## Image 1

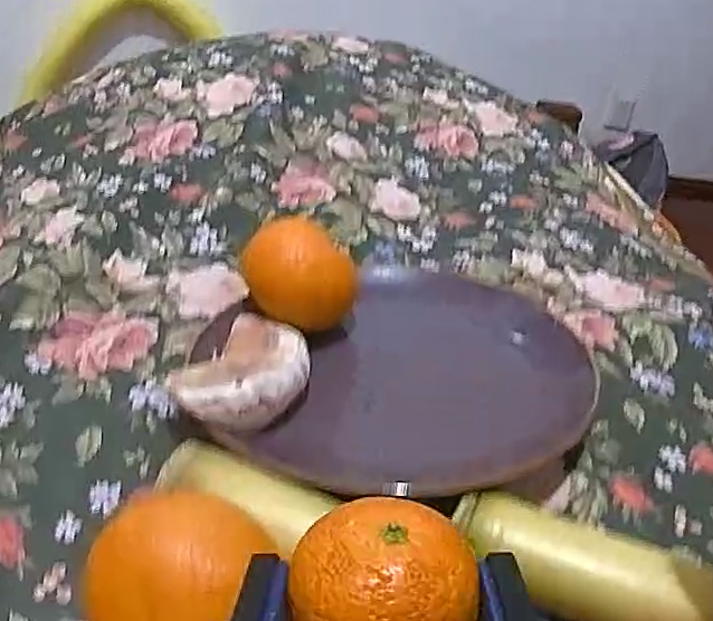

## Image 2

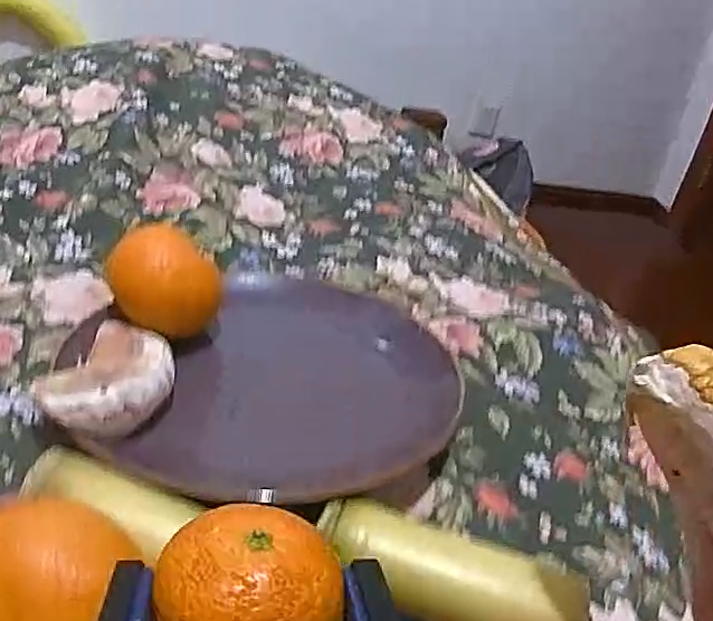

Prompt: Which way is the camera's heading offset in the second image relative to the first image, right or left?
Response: right

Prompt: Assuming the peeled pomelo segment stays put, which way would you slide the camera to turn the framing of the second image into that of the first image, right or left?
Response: left

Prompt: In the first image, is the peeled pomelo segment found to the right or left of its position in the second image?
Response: right

